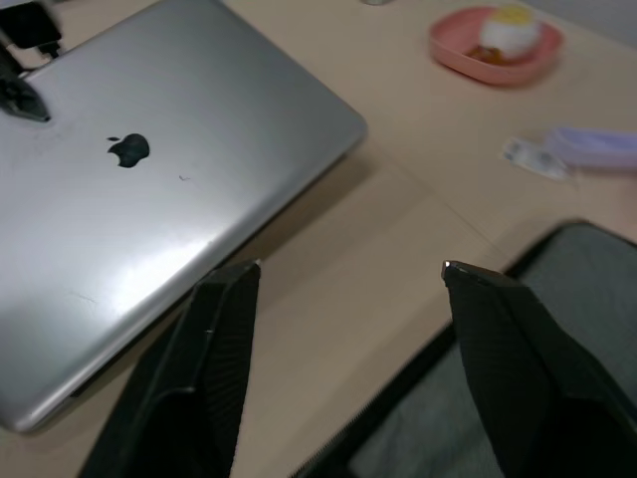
- For this image, determine the depth of point <541, 133>. Answer in centimeters.
- 37.7cm.
- Please estimate how far point <88, 176> lies from point <229, 212>. Answer in centimeters.
- 9.6cm.
- Which is nearest the camera out of point <414, 168> and point <229, 212>?
- Point <229, 212>.
- distance from camera to point <380, 435>, in centimeters?
- 18.4cm.
- I'd like the distance from the camera to point <46, 143>. Answer in centimeters.
- 25.9cm.
- What's the spatial distance between point <46, 143> and point <380, 435>, in centimeters?
- 27.4cm.
